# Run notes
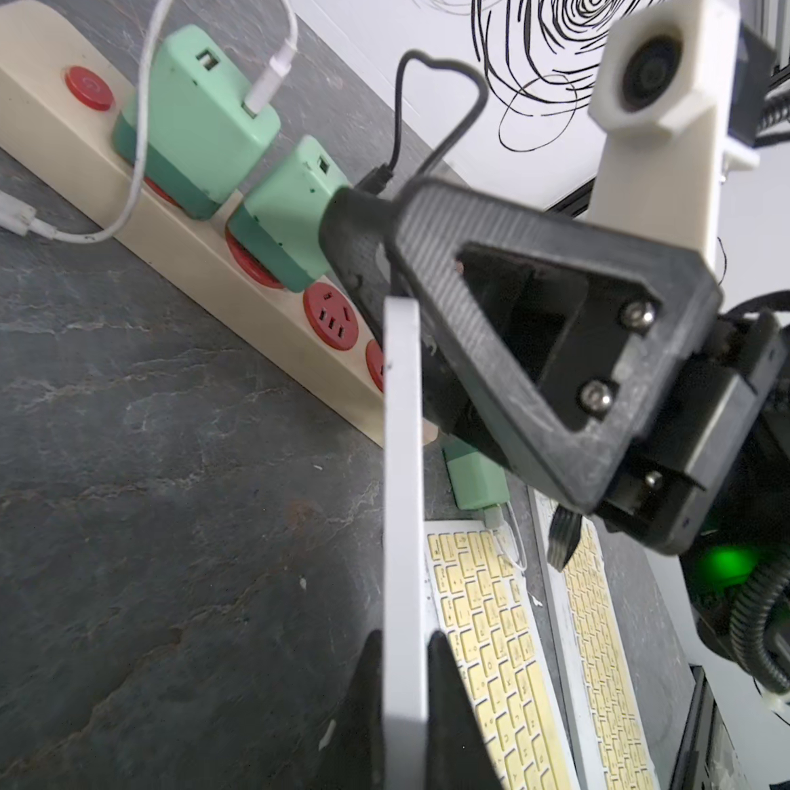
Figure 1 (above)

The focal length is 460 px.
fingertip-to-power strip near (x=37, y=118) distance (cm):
19.9
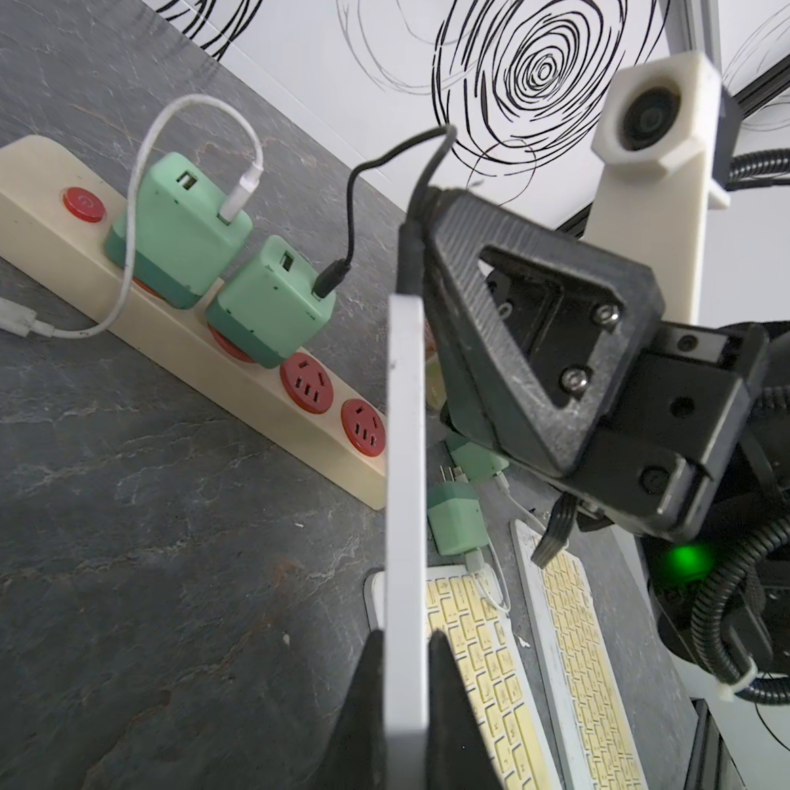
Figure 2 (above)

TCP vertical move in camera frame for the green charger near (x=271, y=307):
up
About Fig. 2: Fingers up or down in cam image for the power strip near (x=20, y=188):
up
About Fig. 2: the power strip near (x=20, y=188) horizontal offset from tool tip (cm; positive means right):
-15.2
